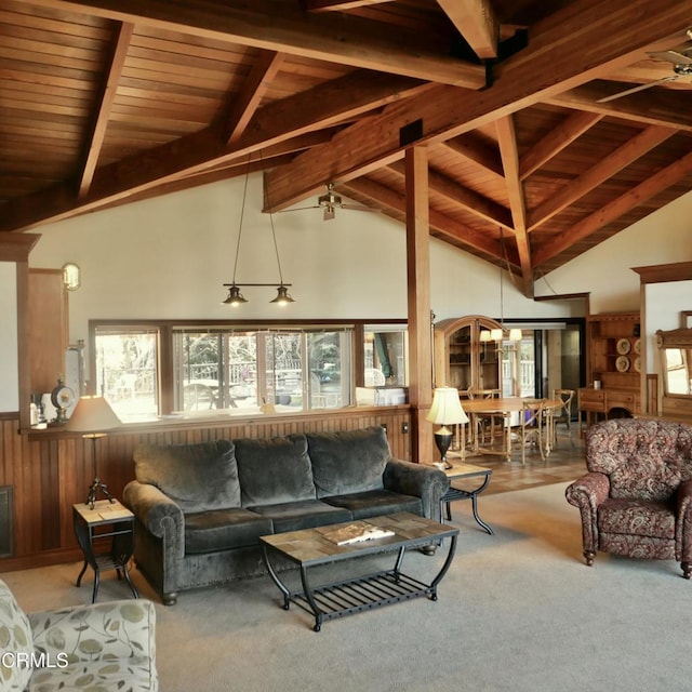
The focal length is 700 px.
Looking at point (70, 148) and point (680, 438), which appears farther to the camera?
point (70, 148)

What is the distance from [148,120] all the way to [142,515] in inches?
136

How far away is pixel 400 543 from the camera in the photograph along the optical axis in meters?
3.97

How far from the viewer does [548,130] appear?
7.44m

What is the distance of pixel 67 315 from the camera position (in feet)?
25.6

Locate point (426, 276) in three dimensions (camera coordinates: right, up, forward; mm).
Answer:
(733, 635, 6391)

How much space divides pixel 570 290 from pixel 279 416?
21.2 feet

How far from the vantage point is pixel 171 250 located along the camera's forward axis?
8.75 meters

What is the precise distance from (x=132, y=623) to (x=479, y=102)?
14.8 feet

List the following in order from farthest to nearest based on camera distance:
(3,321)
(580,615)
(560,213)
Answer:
(560,213), (3,321), (580,615)

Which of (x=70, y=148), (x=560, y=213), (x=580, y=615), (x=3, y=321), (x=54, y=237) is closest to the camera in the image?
(x=580, y=615)

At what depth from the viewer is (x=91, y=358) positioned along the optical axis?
326 inches

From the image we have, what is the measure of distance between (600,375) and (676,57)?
7.20 metres

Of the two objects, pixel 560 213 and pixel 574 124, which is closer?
pixel 574 124

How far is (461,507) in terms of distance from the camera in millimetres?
6383

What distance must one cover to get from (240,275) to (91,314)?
6.36 ft

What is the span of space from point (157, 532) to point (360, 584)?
4.24 ft

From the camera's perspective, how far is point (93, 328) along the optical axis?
8.29 m

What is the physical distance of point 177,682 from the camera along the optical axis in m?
3.24

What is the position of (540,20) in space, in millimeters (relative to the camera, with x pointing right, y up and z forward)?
(1391, 2336, 5031)

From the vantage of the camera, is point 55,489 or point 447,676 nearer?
point 447,676

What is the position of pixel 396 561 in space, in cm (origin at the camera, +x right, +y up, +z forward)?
(34, -145, 471)

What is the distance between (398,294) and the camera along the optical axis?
33.9 ft
